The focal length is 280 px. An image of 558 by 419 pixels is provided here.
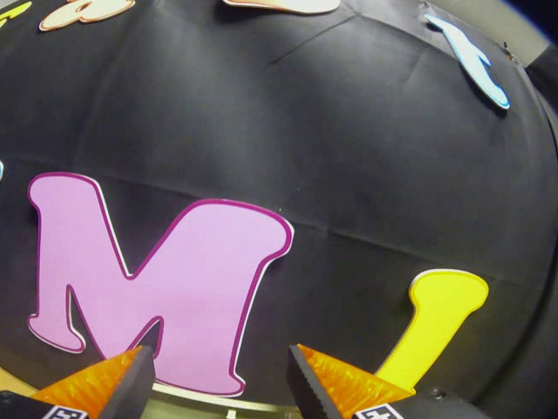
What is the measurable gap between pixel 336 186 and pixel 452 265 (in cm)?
20.0

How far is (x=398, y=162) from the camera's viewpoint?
0.987 feet

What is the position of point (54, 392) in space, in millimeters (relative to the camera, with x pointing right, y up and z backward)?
(-82, -79, -53)

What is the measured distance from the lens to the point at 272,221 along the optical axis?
28.0 centimetres

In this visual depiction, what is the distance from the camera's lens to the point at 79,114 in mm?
266

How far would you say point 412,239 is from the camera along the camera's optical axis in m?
0.29

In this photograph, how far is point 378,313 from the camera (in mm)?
289

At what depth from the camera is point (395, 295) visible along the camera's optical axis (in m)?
0.29

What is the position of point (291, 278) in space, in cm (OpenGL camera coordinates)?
(1.5, -8.2, -28.2)

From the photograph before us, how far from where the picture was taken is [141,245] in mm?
267

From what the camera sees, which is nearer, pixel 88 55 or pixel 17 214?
pixel 17 214

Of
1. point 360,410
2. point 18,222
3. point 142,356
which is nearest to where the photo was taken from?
point 360,410

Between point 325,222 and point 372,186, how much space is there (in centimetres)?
7.3

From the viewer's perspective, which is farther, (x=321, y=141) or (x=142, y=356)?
(x=321, y=141)

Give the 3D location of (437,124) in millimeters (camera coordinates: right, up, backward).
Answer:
(226, 135, -313)

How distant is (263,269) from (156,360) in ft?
0.63

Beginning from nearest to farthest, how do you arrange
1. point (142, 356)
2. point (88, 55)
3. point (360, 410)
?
point (360, 410)
point (142, 356)
point (88, 55)

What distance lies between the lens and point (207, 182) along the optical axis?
0.917ft

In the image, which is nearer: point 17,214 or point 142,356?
point 142,356

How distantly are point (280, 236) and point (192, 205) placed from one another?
0.10 metres

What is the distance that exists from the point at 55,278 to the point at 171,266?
17.2 cm

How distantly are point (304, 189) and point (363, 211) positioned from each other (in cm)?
7.2

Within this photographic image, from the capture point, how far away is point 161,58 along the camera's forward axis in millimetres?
285
